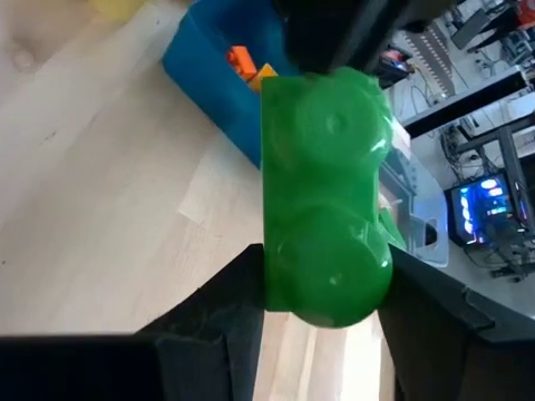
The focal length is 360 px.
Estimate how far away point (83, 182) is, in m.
0.263
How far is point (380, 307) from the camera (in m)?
0.093
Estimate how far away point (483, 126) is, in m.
3.913
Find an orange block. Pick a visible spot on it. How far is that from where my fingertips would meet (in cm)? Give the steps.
Where the fingertips would meet: pixel (310, 261), depth ≈ 10.9 cm
Orange block: pixel (237, 56), depth ≈ 37.5 cm
Ahead = object depth - fingertip depth = 37.5 - 10.9 = 26.6 cm
Right of the fingertips ≈ -5.0 cm
Down from the fingertips ≈ -16.7 cm
Total distance = √(ahead² + right² + down²) = √(26.6² + (-5.0)² + (-16.7)²) = 31.8 cm
